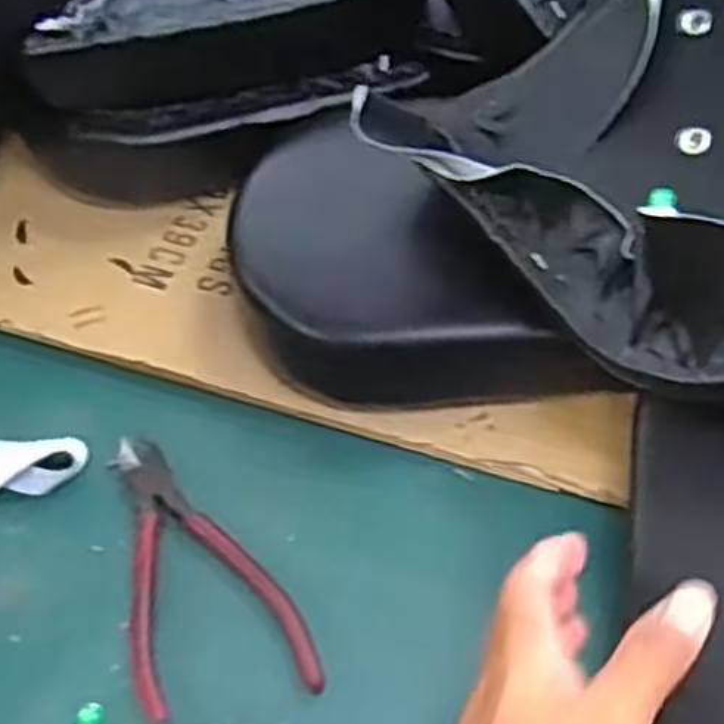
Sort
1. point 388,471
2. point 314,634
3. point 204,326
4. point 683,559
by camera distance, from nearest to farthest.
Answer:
point 683,559 < point 314,634 < point 388,471 < point 204,326

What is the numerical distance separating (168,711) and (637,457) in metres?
0.223

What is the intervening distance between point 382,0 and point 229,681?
0.385 m

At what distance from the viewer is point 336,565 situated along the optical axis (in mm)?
450

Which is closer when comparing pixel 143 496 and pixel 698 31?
pixel 698 31

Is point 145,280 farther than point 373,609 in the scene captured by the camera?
Yes

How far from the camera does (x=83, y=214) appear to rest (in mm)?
586

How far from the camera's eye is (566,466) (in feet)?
1.508

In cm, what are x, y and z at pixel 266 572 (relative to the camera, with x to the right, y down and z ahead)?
(-4.2, 9.5, 45.0)

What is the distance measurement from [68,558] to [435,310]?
0.208 m

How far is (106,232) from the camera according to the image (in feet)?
1.895

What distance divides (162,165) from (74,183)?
0.055 meters

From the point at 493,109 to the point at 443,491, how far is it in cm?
17.7

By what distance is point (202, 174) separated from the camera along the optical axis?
1.904ft

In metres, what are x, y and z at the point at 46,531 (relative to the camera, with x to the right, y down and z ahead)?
(-0.147, 0.081, 0.490)

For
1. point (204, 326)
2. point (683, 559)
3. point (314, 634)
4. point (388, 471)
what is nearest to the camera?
point (683, 559)

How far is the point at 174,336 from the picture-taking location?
0.533 meters

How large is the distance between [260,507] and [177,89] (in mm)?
243

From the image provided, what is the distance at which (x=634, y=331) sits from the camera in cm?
37.7

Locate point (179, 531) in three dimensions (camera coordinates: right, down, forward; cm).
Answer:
(-8.3, 7.9, 46.9)

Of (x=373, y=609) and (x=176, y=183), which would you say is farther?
(x=176, y=183)

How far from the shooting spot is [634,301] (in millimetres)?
376

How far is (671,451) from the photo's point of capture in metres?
0.403
